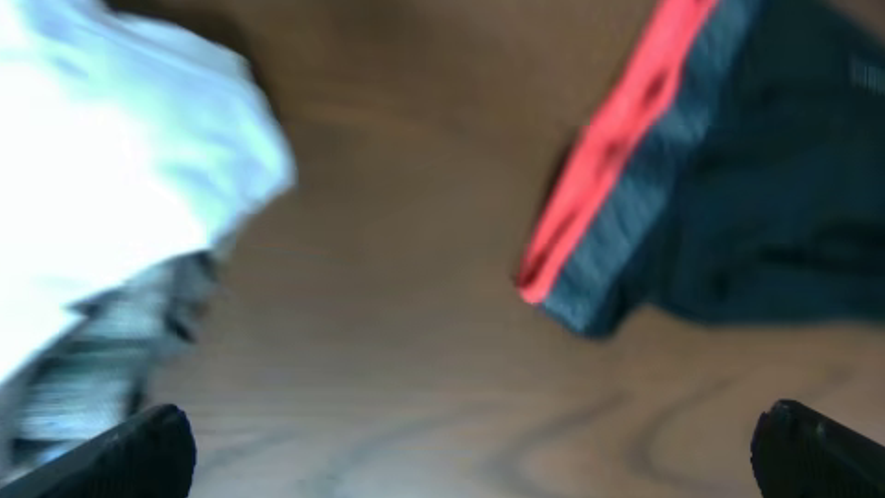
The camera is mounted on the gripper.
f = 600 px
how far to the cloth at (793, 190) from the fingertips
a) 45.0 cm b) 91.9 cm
a
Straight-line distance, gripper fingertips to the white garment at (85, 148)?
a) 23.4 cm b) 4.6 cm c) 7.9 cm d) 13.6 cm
a
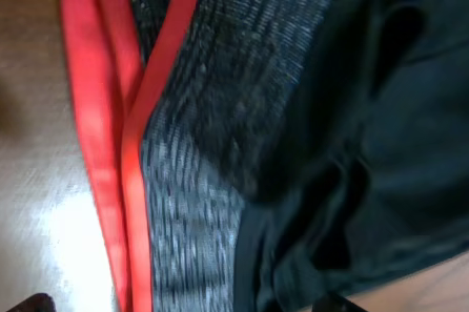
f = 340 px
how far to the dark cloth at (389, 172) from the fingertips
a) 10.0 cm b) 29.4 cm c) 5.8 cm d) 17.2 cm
d
